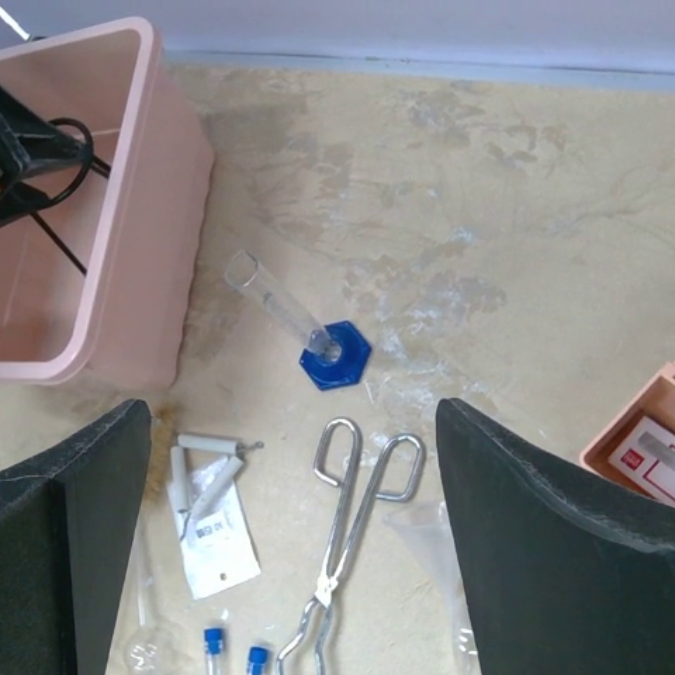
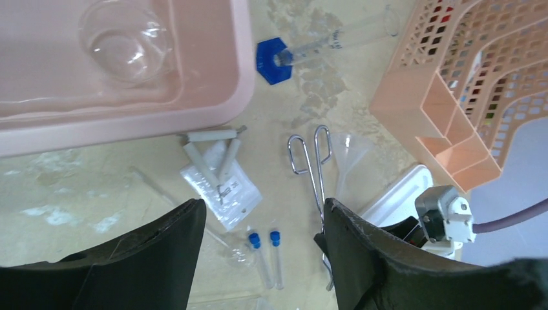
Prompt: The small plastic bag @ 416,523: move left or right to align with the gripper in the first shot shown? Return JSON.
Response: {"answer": "left"}

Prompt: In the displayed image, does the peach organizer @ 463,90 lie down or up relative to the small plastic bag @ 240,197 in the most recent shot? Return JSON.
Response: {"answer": "up"}

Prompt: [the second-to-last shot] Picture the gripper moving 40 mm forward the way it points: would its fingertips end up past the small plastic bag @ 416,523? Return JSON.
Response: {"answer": false}

